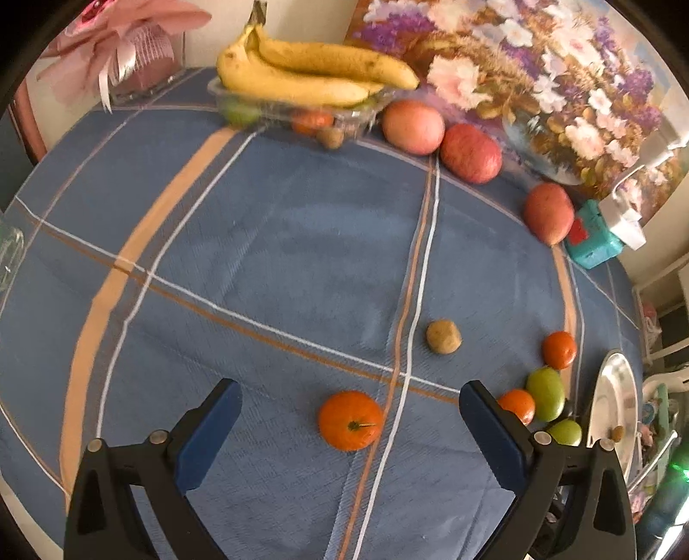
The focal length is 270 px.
**Need the closer of the small orange located at (351, 421) and the spot at pixel (172, 124) to the camera. Answer in a sentence.**
It's the small orange located at (351, 421).

**Estimate, in the real 3D scene, the distance from the small orange located at (351, 421) to the spot at pixel (541, 138). Round it. Tell me briefly.**
Close to 41 centimeters.

**What's the extra depth of the spot at pixel (212, 139) beyond the spot at pixel (131, 261)? Round it. Tell me briefly.**
Roughly 6 centimeters farther from the camera.

**Need to know if the spot at pixel (239, 92) is further from the camera than the spot at pixel (541, 138).**
no

**Camera-to-spot at pixel (160, 242) range? Round it. Tell me briefly.**
Depth: 17 centimeters.

**I'm wondering how far the spot at pixel (160, 242) is from the spot at pixel (429, 374). Round it. Tell me briefly.**
About 23 centimeters.

